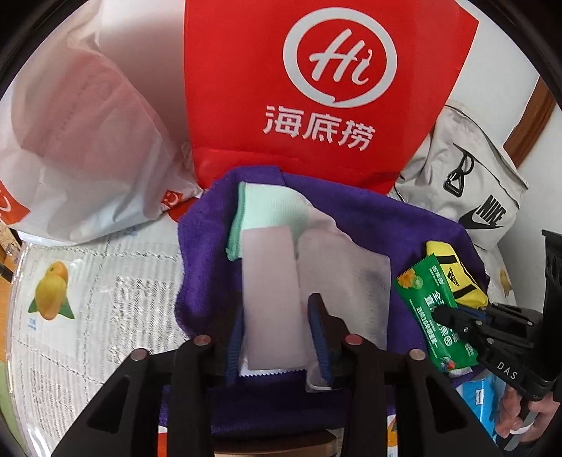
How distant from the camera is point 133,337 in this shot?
13.4 centimetres

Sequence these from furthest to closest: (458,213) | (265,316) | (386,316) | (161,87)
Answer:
(458,213)
(161,87)
(386,316)
(265,316)

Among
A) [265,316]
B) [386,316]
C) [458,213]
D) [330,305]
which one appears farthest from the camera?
[458,213]

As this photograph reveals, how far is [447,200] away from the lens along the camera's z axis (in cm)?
22.1

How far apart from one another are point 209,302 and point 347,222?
0.160 metres

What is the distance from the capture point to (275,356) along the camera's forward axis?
10.1cm

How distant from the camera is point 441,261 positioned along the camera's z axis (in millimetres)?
198

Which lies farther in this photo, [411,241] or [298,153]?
[411,241]

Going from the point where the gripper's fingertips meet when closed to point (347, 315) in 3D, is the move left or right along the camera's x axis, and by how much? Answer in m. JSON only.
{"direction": "right", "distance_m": 0.047}

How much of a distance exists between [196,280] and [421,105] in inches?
9.10

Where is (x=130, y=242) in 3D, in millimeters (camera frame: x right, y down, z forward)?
(-140, -2, 172)

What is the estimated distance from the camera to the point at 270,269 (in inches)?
4.77

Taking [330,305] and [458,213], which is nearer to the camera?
[330,305]

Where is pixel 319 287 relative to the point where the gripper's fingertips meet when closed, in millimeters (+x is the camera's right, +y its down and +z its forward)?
(27, -8, 2)

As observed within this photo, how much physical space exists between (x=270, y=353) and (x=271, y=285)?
0.122 feet

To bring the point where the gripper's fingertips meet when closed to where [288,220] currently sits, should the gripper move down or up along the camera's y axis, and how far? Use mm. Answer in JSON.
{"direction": "up", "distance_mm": 54}

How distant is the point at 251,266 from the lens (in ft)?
0.402

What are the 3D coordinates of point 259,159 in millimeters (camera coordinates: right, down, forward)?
(-16, -79, 189)

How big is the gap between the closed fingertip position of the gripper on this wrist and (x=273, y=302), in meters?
0.017

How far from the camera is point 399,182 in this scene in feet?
0.898

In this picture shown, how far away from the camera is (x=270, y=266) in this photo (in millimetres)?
122

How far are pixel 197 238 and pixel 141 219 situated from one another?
7.2cm

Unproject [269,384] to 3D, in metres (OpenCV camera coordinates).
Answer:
(-0.005, 0.099, 0.130)

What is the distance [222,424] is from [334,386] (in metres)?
0.073

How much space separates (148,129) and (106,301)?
0.152 m

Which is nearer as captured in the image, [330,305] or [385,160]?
[330,305]

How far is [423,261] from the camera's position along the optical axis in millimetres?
185
